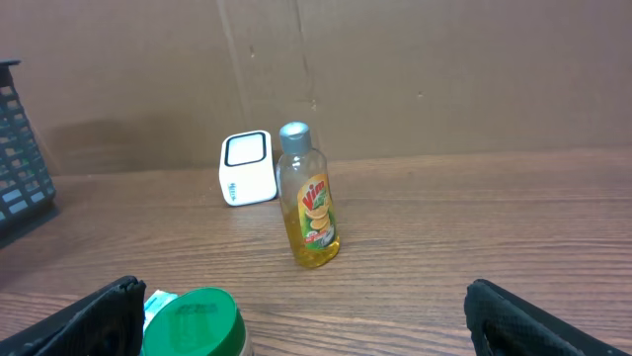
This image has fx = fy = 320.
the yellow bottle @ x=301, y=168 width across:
55 mm
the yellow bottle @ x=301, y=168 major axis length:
165 mm
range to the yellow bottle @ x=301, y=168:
330 mm
